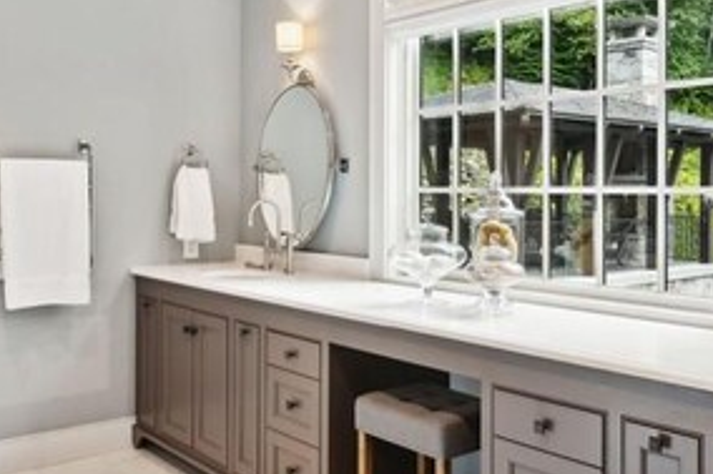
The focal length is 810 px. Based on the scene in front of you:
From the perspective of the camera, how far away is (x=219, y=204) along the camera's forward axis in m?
4.40

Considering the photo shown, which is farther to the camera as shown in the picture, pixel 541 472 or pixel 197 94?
pixel 197 94

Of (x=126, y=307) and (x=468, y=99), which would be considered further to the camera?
(x=126, y=307)

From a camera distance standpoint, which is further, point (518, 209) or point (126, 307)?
point (126, 307)

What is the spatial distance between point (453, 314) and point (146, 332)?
6.50ft

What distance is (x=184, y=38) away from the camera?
4220mm

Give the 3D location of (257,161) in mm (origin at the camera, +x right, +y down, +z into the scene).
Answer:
(-529, -406, 4288)

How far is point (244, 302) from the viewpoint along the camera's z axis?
326 centimetres

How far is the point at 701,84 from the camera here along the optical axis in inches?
99.7

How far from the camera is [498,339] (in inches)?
85.8

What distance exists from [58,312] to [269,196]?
1.16 meters

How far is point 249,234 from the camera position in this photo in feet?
14.3

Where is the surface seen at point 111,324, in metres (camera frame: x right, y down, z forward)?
(-1.23, 0.44, 4.09)

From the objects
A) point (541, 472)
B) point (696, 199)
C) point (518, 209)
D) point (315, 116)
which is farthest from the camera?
point (315, 116)

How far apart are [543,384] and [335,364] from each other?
3.11 feet

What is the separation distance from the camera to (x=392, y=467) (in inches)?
119

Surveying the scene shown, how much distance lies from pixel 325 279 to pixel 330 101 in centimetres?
85

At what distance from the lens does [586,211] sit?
2916mm

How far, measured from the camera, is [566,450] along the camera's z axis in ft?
6.81

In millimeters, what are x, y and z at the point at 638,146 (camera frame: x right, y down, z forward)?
(968, -312, 2751)

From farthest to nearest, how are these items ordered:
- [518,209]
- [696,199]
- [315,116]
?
[315,116] → [518,209] → [696,199]

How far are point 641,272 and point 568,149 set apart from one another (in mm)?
529

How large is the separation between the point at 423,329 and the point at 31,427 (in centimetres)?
233
